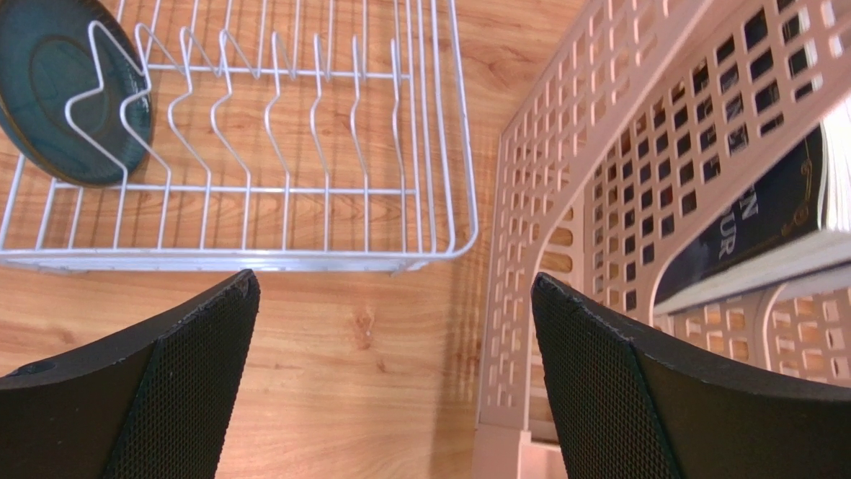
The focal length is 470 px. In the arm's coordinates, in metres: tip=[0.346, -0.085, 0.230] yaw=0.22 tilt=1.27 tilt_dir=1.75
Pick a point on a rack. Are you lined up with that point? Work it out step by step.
Rack: at (305, 174)
Going straight down, the gripper lands at: (356, 361)
Offset right in the image ≈ -0.050 m
Offset up in the image ≈ 0.149 m
Image right, in the arm's axes = (cos(yaw), sin(yaw)) = (cos(0.22), sin(0.22)) = (0.976, 0.218)
Image up, in the arm's axes = (-sin(yaw), cos(yaw)) = (-0.218, 0.976)
Move = offset right × image right + offset up × image up = -0.050 × (0.976, 0.218) + 0.149 × (-0.218, 0.976) = (-0.081, 0.135) m
Goal = tip + move = (0.346, -0.085) + (-0.081, 0.135) = (0.265, 0.050) m
Length of the move = √((-0.081)² + 0.135²) = 0.157 m
Lined up (within 0.02 m)? 0.157 ≥ 0.02, so no
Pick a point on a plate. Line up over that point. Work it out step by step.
Plate: at (35, 59)
Going straight down, the gripper lands at: (356, 361)
Offset right in the image ≈ -0.216 m
Offset up in the image ≈ 0.167 m
Image right, in the arm's axes = (cos(yaw), sin(yaw)) = (cos(0.22), sin(0.22)) = (0.976, 0.218)
Image up, in the arm's axes = (-sin(yaw), cos(yaw)) = (-0.218, 0.976)
Move = offset right × image right + offset up × image up = -0.216 × (0.976, 0.218) + 0.167 × (-0.218, 0.976) = (-0.247, 0.116) m
Goal = tip + move = (0.346, -0.085) + (-0.247, 0.116) = (0.099, 0.031) m
Length of the move = √((-0.247)² + 0.116²) = 0.273 m
Already lined up (within 0.02 m)? 0.273 ≥ 0.02, so no
